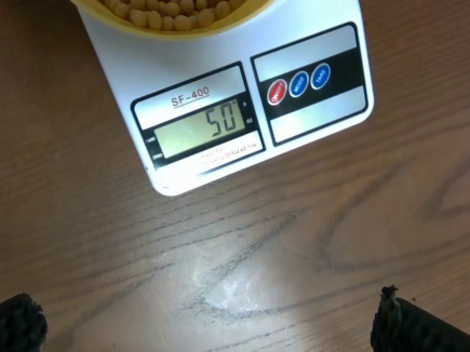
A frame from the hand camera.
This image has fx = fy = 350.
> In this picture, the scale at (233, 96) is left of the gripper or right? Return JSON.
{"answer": "right"}
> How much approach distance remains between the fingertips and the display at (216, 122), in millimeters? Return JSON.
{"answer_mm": 134}
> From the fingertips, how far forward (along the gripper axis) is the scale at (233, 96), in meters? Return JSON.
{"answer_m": 0.14}
